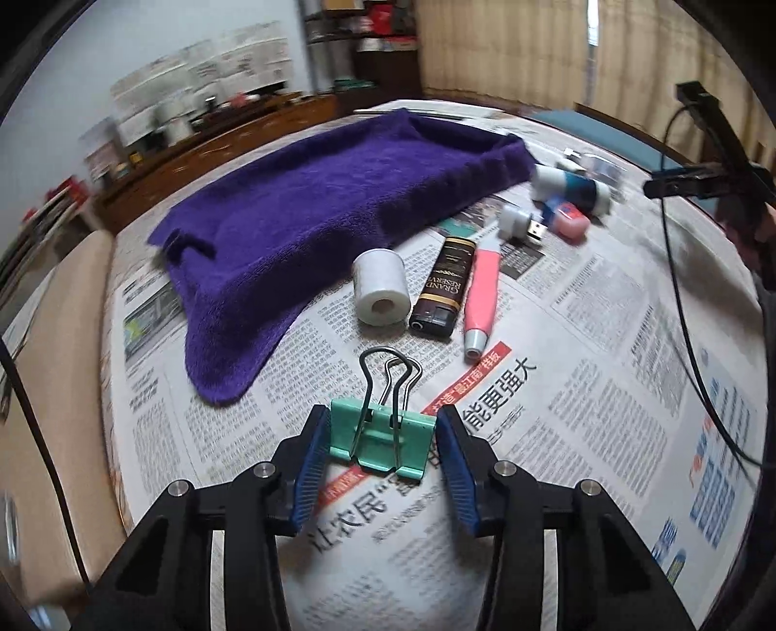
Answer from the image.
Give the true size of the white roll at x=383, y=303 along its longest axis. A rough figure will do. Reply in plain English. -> Probably 4 cm.
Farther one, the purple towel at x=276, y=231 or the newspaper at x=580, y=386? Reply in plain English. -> Farther: the purple towel
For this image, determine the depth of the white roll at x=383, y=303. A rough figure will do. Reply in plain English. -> Roughly 14 cm from the viewpoint.
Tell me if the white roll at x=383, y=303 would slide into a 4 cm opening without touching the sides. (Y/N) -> Y
